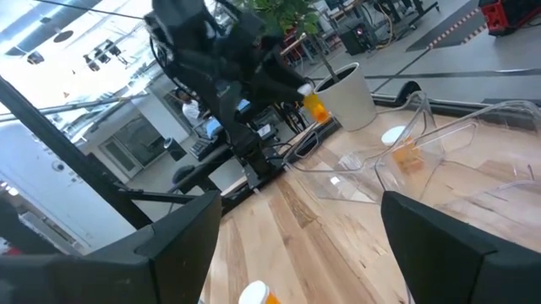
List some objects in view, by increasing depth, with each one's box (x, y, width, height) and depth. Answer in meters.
- clear plastic bin: [375, 101, 166, 151]; 0.383 m
- clear plastic bin: [285, 92, 150, 112]; 0.626 m
- green potted plant: [235, 0, 141, 131]; 0.664 m
- white plant pot: [314, 62, 62, 70]; 0.677 m
- black keyboard: [189, 138, 29, 23]; 1.330 m
- black computer tower: [339, 30, 25, 26]; 4.908 m

